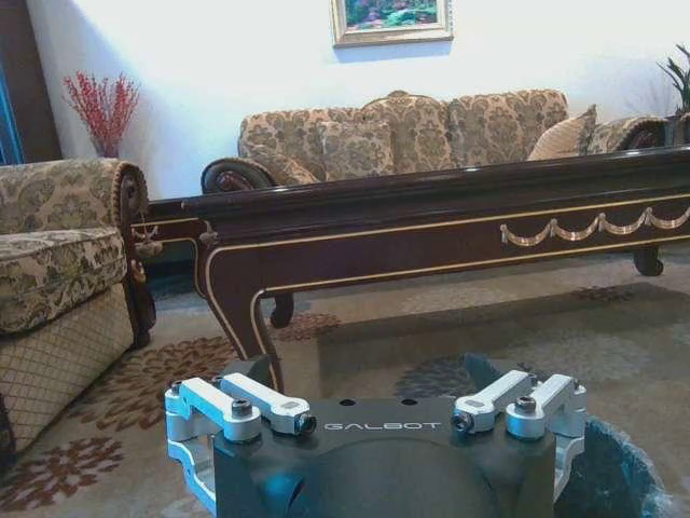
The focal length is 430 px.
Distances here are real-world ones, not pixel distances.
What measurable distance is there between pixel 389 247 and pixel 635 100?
3.119m

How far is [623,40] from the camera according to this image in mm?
2915

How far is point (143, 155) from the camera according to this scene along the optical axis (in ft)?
8.917

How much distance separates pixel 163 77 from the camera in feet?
8.695

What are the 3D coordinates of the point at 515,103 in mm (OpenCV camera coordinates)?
(1047, -1003, 2617)

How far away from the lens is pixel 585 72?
2.929 m

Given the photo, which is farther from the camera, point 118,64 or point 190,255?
point 118,64

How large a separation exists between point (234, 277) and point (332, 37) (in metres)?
2.398

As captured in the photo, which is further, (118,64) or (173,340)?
(118,64)

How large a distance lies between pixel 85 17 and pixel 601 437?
10.721 ft

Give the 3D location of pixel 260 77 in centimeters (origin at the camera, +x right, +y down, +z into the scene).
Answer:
(-55.5, -120.5, 271.5)

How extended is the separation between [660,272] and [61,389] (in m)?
2.116

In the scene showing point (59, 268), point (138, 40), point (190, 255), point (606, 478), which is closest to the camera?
point (606, 478)

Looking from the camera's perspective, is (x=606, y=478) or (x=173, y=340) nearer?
(x=606, y=478)

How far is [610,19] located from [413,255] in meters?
3.086

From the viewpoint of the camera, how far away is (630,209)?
909 mm

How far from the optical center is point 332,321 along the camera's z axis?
1608 mm

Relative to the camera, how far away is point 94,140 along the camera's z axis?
8.240ft

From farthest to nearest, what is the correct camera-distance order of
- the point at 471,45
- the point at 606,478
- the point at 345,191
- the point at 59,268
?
the point at 471,45, the point at 59,268, the point at 345,191, the point at 606,478

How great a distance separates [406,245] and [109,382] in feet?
3.250

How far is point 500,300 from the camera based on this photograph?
163.4 centimetres

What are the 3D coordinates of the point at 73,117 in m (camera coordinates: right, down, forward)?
(-1.708, -0.925, 2.633)

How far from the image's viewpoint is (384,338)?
138.4 cm
